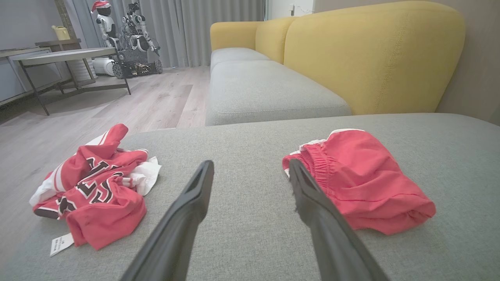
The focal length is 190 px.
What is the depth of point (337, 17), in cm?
88.4
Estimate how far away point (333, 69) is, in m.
0.897
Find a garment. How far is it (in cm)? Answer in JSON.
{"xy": [381, 201], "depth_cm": 21.1}
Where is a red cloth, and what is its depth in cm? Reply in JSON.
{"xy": [101, 207], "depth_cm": 21.1}
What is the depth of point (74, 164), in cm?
26.0
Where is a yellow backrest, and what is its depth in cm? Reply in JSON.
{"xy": [377, 51], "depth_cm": 64.7}
